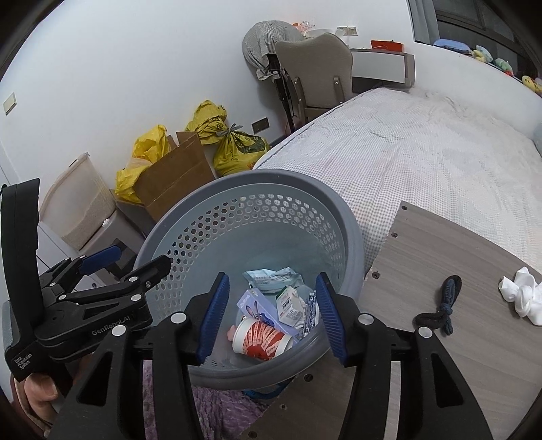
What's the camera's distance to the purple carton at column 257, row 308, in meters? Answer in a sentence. The distance between the lens and the purple carton at column 257, row 308 is 0.355 m.
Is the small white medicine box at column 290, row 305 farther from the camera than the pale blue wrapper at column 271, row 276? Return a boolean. false
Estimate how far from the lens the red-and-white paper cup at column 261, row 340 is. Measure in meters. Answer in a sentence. From the lens, the red-and-white paper cup at column 261, row 340 is about 0.285 m away.
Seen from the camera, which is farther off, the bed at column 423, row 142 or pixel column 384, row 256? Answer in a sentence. When the bed at column 423, row 142 and pixel column 384, row 256 are compared by camera distance, the farther is the bed at column 423, row 142.
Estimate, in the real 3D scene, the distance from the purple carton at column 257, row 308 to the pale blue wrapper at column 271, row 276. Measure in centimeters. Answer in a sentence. The purple carton at column 257, row 308 and the pale blue wrapper at column 271, row 276 are 7.0 cm apart.
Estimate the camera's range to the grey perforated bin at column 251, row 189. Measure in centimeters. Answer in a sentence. The grey perforated bin at column 251, row 189 has a depth from the camera of 29.6 cm.
